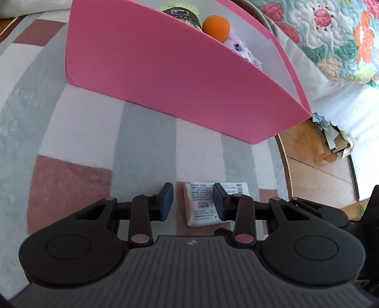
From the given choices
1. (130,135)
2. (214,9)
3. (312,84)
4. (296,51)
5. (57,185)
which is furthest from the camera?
(312,84)

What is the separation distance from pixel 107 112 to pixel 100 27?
86 mm

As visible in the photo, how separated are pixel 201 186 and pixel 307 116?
162mm

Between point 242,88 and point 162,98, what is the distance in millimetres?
80

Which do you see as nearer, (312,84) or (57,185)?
(57,185)

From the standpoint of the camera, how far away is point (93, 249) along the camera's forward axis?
0.049 m

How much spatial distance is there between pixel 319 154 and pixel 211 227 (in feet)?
1.844

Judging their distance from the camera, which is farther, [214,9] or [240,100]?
[214,9]

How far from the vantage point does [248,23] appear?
256mm

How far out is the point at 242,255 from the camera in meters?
0.051

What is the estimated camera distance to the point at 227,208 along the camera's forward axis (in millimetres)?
103

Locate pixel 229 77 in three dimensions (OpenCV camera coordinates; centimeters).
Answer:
(3.4, -6.0, 14.6)

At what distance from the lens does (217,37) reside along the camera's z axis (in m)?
0.211

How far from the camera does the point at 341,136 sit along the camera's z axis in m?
0.624

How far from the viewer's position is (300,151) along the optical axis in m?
0.404

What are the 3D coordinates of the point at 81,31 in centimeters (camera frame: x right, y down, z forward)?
(-8.4, -8.8, 9.4)

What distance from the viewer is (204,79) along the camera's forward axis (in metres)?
0.150

